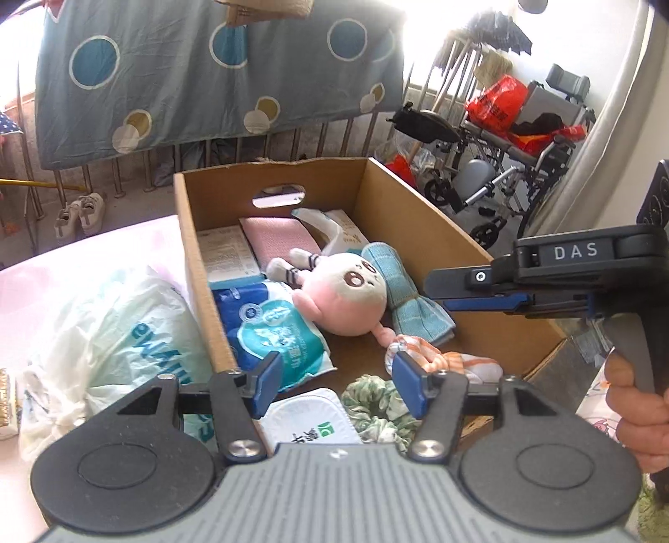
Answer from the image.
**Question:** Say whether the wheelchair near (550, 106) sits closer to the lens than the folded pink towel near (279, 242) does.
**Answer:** no

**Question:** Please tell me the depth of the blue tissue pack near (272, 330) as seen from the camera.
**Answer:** Its depth is about 27.8 centimetres.

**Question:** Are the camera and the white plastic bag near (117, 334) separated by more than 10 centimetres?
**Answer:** yes

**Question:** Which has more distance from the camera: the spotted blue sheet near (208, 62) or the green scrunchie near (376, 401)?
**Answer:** The spotted blue sheet is further away.

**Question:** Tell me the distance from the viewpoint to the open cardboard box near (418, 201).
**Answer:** 38.9 centimetres from the camera.

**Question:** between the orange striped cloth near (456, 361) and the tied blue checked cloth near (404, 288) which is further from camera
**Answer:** The tied blue checked cloth.

